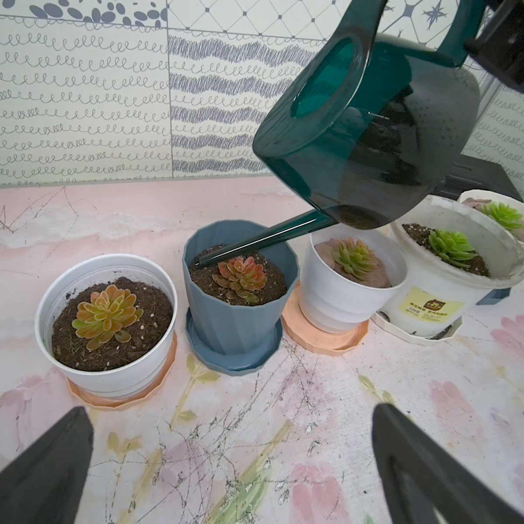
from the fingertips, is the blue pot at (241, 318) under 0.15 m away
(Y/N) N
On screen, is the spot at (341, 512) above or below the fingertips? below
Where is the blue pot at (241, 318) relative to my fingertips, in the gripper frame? 0.010 m to the right; 0.104 m down; 0.182 m forward
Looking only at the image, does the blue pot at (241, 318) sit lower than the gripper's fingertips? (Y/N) N
